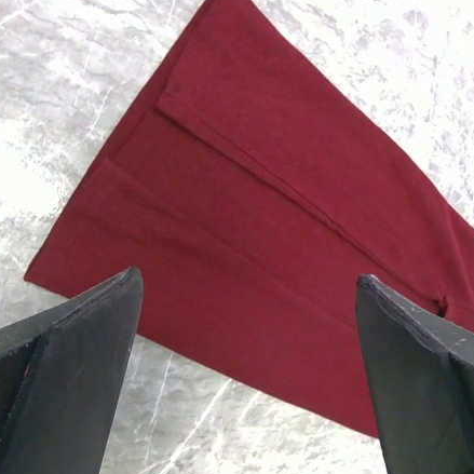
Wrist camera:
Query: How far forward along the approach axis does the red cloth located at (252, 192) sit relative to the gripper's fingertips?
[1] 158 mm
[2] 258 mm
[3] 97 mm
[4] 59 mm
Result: [1] 158 mm
